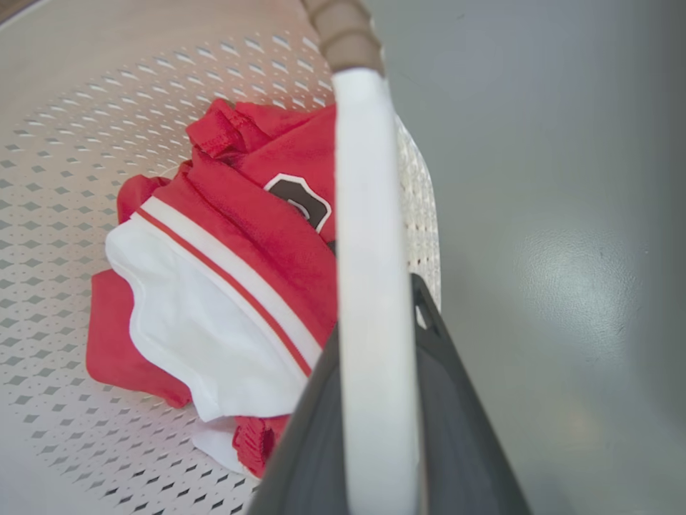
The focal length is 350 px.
Query: How far away does pixel (243, 180) sit from the point where this was shot (inches)?
Result: Looks like 7.2 inches.
Query: Which one is farther, camera-wise: pixel (233, 118) or pixel (201, 43)?
Result: Pixel (233, 118), by depth.
Query: How far is pixel (128, 133) from me, looking through this camera (inches)?
Result: Close to 8.0 inches.
